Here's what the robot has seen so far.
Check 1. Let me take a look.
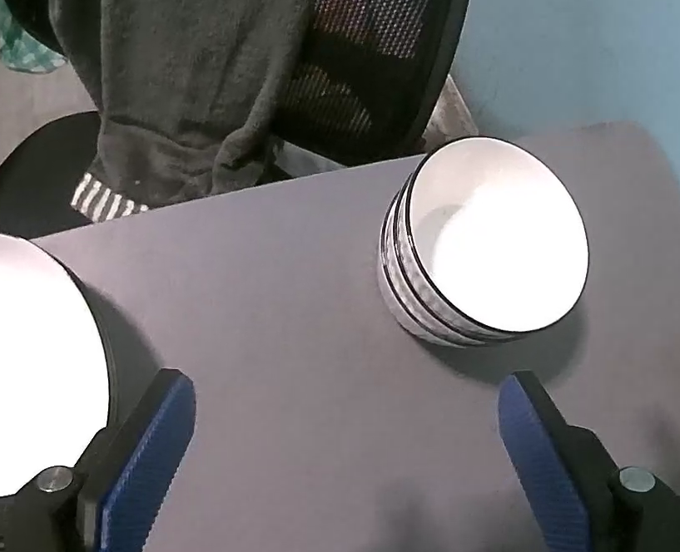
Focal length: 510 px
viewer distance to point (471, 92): 70.0 cm
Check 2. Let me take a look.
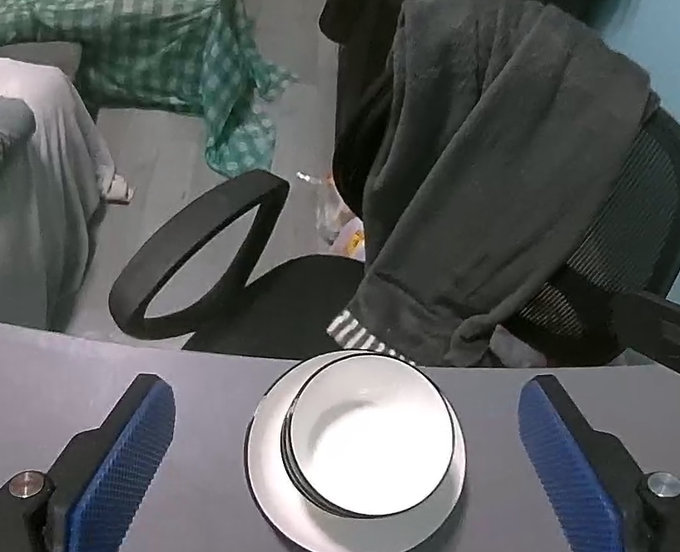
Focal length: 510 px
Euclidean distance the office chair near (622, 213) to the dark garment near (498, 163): 15.4 cm
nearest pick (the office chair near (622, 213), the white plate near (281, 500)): The white plate
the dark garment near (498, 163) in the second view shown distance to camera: 53.8 cm
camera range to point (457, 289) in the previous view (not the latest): 32.7 cm
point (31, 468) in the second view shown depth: 35.5 cm
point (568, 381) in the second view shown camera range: 48.1 cm
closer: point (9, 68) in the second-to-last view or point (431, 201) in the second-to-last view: Point (431, 201) in the second-to-last view
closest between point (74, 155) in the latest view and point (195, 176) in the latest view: Point (74, 155) in the latest view
